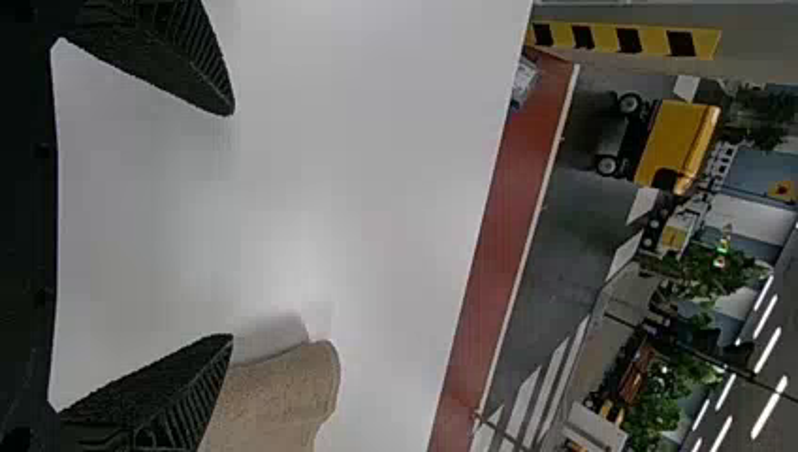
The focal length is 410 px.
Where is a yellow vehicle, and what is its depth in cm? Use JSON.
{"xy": [655, 145], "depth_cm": 337.4}
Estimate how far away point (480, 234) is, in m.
2.447
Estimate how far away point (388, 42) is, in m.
0.298
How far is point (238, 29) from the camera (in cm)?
21.6
